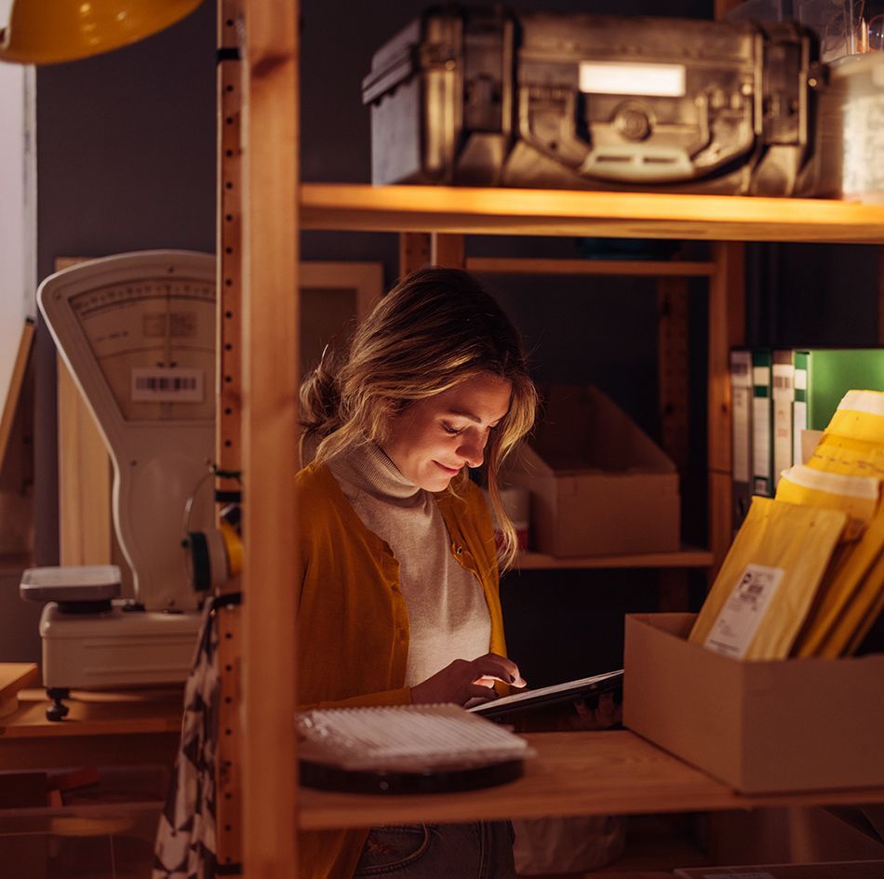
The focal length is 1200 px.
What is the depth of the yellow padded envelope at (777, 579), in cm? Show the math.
Edges: (805, 506), (733, 658)
Real span ≈ 15.7 cm
Span in the image = √((805 - 733)² + (658 - 506)²) = 168 px
Depth = focal length · real span / span in the image = 1200 · 15.7 / 168 = 112.1 cm
